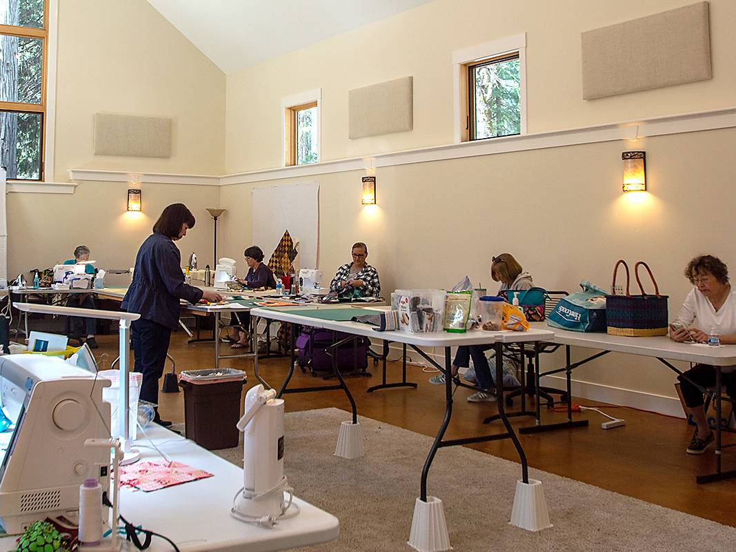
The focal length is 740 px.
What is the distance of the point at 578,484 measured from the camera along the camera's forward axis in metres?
3.80

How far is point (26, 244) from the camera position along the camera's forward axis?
9.44 meters

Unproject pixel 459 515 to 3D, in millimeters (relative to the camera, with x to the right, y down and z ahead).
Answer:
(398, 1063, 3331)

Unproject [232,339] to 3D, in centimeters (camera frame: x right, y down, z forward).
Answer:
(-167, 78, 897)

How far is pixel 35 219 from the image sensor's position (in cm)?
946

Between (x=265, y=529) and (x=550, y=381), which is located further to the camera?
(x=550, y=381)

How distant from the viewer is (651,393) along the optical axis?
5769 millimetres

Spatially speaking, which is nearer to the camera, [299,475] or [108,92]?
[299,475]

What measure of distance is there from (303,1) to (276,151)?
2.01 metres

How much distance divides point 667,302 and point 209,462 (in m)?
4.05

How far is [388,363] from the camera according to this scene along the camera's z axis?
769 cm

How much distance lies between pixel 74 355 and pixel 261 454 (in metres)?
0.84

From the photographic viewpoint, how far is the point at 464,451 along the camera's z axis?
4.41m

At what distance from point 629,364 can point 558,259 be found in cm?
104

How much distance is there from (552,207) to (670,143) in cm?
107

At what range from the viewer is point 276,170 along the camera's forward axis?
31.1ft

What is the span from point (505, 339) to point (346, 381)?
11.6 ft

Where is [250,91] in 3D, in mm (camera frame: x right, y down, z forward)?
(-1628, -2552, 10107)

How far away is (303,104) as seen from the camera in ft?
30.1

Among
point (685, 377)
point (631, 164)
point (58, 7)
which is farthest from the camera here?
point (58, 7)

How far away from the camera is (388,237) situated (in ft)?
26.3

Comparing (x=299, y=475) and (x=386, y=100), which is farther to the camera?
(x=386, y=100)

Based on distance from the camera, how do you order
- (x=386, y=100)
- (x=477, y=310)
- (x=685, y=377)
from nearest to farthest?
1. (x=477, y=310)
2. (x=685, y=377)
3. (x=386, y=100)
